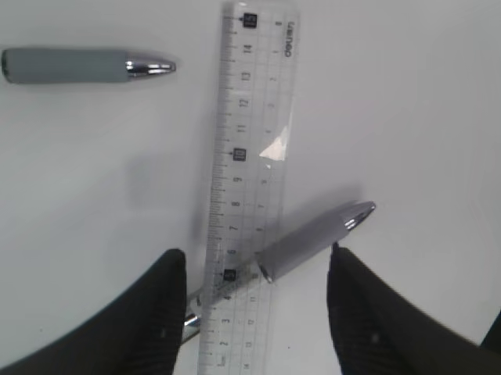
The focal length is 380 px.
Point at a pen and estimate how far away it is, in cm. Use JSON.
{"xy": [25, 66], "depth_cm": 13.1}
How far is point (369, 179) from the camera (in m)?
0.167
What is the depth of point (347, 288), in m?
0.099
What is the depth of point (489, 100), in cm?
16.5
